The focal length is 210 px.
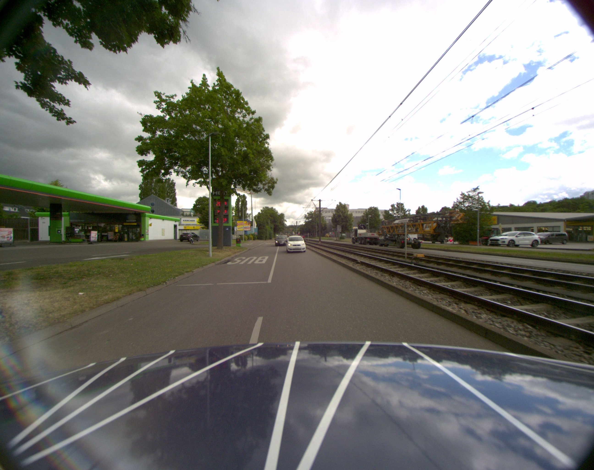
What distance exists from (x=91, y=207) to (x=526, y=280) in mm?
39132

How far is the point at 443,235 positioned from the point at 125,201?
1443 inches

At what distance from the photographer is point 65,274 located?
21.7ft

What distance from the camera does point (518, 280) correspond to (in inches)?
254

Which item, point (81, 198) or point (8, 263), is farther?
point (81, 198)

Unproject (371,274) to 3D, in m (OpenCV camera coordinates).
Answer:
(2.85, 1.44, 8.14)

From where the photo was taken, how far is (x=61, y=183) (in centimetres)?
3787

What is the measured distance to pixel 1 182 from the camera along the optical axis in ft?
49.8

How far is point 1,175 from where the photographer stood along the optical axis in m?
15.4

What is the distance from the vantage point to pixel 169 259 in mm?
11827

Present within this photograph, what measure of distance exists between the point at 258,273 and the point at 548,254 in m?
19.9

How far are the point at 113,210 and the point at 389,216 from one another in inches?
1826

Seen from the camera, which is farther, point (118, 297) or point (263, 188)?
point (263, 188)

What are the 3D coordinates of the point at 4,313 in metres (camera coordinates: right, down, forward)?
(-5.56, 1.43, 3.95)

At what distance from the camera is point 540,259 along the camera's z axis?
13.5 meters

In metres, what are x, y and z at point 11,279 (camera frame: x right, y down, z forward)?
(-7.89, 1.16, 5.74)

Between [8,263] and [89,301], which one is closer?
[89,301]

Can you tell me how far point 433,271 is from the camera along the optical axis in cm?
825

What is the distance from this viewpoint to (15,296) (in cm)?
481

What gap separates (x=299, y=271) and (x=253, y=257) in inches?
306

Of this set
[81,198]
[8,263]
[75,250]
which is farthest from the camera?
[81,198]

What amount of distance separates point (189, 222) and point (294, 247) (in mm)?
49354

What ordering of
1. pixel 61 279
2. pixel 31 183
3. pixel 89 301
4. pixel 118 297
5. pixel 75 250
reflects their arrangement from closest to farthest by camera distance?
pixel 89 301, pixel 118 297, pixel 61 279, pixel 75 250, pixel 31 183
